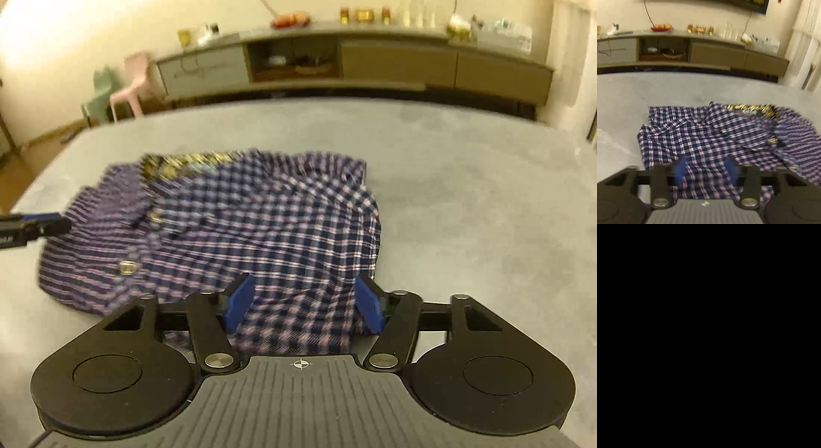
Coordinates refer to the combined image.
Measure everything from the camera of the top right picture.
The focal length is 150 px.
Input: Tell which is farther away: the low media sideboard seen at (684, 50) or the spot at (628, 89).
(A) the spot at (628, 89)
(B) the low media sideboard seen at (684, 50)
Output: B
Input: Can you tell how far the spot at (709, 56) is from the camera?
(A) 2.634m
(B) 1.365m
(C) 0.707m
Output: B
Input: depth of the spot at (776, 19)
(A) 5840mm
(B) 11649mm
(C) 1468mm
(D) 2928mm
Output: C
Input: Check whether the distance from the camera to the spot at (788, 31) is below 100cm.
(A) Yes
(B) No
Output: B
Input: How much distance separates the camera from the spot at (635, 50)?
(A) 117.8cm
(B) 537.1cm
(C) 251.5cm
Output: A
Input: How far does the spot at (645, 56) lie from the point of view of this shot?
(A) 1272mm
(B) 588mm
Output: A
